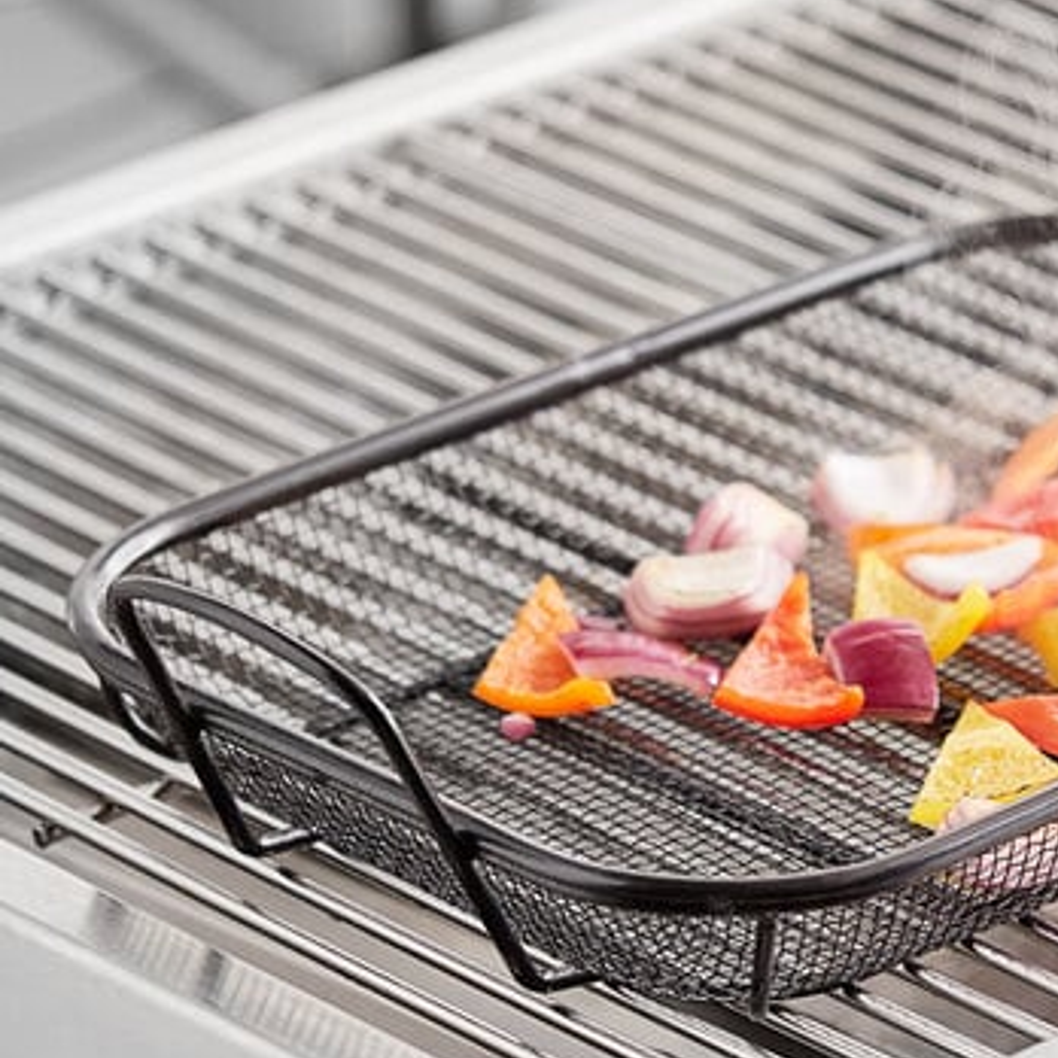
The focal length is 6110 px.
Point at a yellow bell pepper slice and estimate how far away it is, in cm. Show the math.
Location: (980, 767)
Edge pixels: (913, 804), (1032, 746)
Size in pixels = √((1032 - 913)² + (804 - 746)²) = 132 px
Physical size ≈ 3.0 cm
Distance from the camera = focal length × physical size / size in pixels = 6110 × 3.0 / 132 = 138.9 cm
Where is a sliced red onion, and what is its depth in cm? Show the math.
Location: (706, 591)
Edge pixels: (621, 603), (788, 579)
Size in pixels = √((788 - 621)² + (603 - 579)²) = 169 px
Physical size ≈ 4.0 cm
Distance from the camera = focal length × physical size / size in pixels = 6110 × 4.0 / 169 = 144.6 cm
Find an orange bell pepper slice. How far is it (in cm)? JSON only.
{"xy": [1010, 597], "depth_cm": 145.6}
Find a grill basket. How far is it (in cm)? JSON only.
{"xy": [755, 813], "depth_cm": 137.5}
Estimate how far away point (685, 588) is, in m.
1.446
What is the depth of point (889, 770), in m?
1.397
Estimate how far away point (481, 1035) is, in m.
1.329
